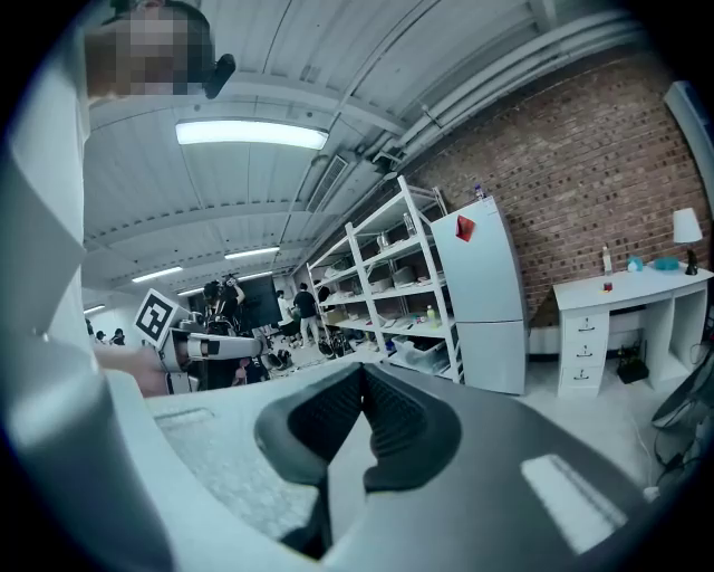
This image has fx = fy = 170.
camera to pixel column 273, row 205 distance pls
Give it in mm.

Estimated at 2709 millimetres.

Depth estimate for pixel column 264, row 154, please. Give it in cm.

That's 167.7 centimetres.

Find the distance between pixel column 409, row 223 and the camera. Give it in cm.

About 147.7 centimetres from the camera.

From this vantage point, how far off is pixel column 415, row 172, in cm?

Roughly 199.7 centimetres.

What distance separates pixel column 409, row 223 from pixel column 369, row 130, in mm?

Roughly 1426 millimetres.

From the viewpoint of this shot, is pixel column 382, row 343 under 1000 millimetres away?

No.

